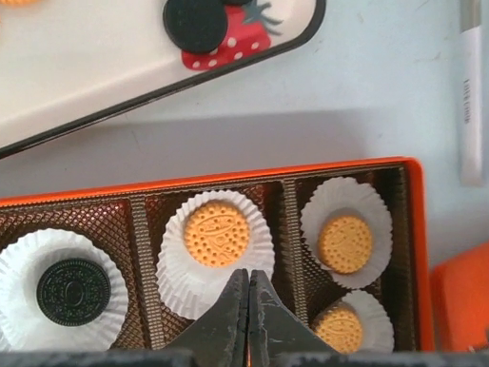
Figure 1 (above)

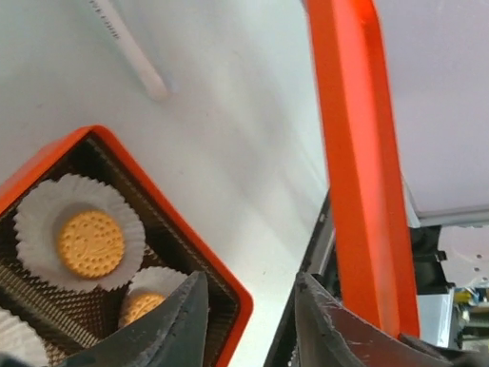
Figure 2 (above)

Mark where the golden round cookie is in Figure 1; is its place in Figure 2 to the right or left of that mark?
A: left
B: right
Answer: A: left
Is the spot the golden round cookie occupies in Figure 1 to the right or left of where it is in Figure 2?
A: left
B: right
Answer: B: right
